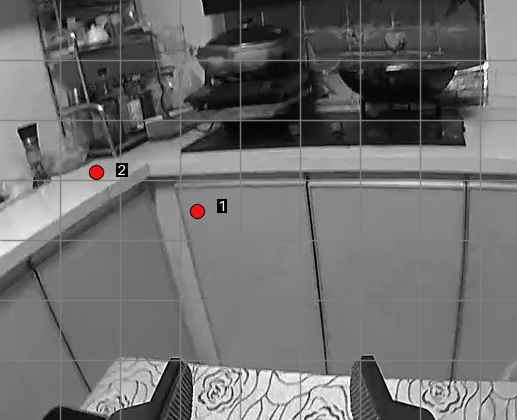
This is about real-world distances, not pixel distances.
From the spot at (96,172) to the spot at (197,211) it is 31 cm.
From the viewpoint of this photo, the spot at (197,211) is 119 cm away.
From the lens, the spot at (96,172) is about 120 cm away.
